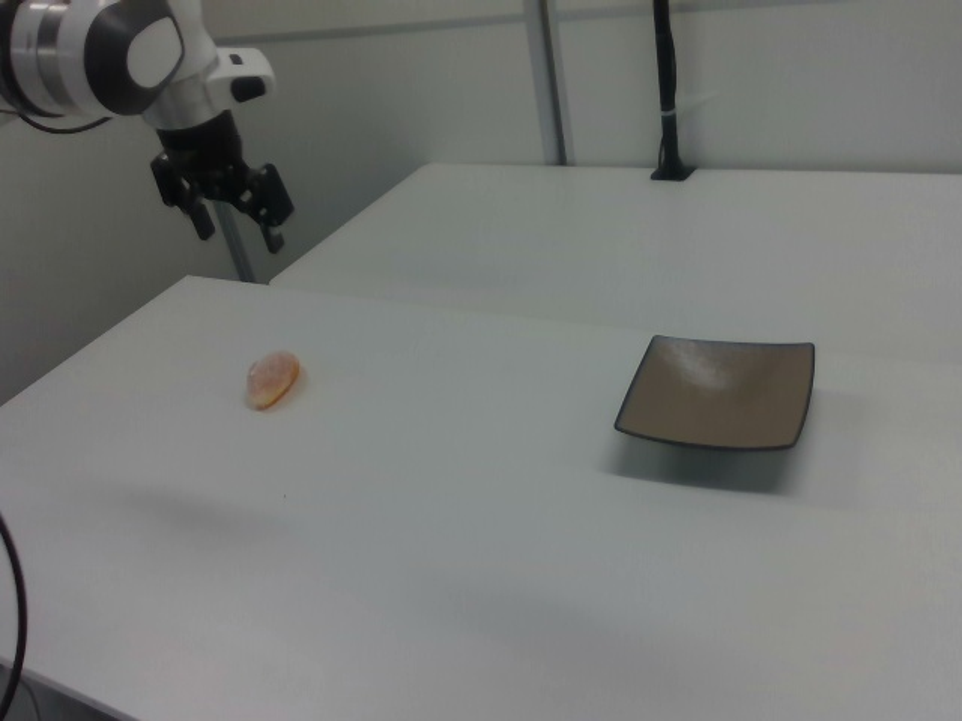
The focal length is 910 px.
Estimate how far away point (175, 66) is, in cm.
79.0
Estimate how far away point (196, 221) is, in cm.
101.5
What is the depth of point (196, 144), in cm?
89.4
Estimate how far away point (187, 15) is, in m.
0.817
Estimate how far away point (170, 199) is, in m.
1.001
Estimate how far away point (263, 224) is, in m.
0.972
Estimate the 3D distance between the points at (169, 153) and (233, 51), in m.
0.120
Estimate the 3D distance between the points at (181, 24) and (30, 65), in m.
0.136
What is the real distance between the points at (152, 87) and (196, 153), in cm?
13.3
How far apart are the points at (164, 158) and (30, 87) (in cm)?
22.2
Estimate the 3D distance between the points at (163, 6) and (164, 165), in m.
0.224
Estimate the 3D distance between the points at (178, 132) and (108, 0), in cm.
16.9
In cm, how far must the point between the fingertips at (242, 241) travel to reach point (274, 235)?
5.9
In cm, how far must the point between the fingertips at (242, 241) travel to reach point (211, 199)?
6.6
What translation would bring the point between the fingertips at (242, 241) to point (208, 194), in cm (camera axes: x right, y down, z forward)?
-2.3, -4.3, -5.4
